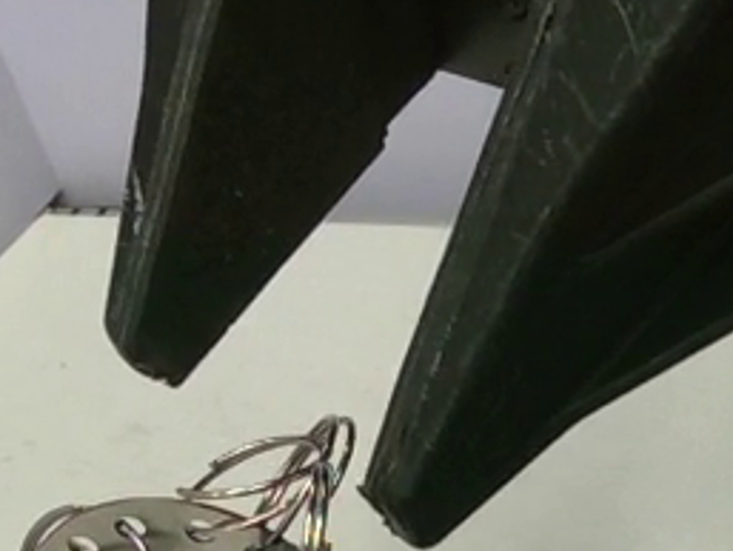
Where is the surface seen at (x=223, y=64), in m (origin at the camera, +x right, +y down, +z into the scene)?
(-0.020, -0.029, 0.162)

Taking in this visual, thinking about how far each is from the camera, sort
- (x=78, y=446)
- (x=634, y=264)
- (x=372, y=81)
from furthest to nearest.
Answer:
(x=78, y=446) > (x=372, y=81) > (x=634, y=264)

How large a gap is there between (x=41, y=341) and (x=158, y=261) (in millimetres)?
688

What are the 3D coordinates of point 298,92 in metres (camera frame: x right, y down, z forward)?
(-0.010, -0.026, 0.172)

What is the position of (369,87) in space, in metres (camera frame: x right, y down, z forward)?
(0.000, -0.029, 0.181)

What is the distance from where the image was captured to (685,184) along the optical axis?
5.08 inches

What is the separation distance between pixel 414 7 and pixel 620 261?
0.07m

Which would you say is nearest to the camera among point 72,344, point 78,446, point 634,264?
point 634,264

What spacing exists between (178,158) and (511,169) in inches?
2.25

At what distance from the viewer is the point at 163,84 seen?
0.16 meters

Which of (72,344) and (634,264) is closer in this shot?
(634,264)

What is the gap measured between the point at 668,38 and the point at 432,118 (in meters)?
0.73

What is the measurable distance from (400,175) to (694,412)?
1.099ft

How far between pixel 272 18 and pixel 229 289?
3.9 centimetres

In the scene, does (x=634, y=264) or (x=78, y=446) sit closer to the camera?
(x=634, y=264)

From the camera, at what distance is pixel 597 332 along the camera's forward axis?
13.2 cm

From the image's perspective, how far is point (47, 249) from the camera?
0.93 m

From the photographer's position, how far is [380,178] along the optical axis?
2.886ft

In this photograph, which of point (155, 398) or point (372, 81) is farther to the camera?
point (155, 398)

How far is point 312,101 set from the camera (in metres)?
0.17

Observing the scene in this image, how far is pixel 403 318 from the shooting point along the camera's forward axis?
2.436 feet

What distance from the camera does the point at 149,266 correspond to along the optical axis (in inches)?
6.46

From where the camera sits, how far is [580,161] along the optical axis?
11.7 centimetres
